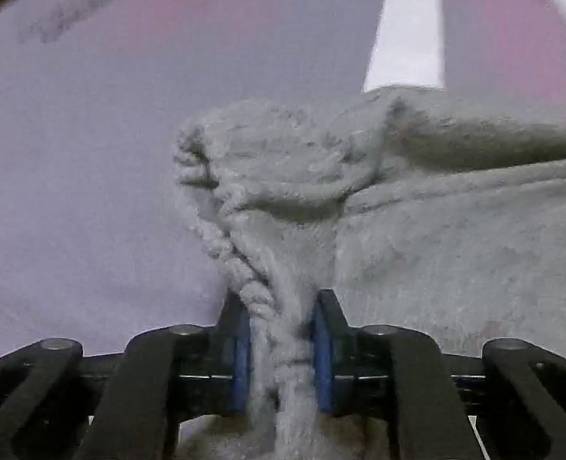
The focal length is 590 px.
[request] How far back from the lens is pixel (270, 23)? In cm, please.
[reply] 45.4 cm.
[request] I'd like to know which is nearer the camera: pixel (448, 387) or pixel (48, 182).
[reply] Pixel (448, 387).
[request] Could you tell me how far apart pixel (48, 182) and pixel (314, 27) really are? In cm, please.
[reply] 26.4 cm.
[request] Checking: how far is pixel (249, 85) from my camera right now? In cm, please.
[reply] 37.2 cm.
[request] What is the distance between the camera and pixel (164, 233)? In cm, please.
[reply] 26.6 cm.
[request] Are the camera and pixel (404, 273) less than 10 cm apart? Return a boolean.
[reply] False
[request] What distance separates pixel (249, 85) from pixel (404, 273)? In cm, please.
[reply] 22.8 cm.
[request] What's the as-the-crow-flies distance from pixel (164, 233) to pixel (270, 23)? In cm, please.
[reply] 25.5 cm.
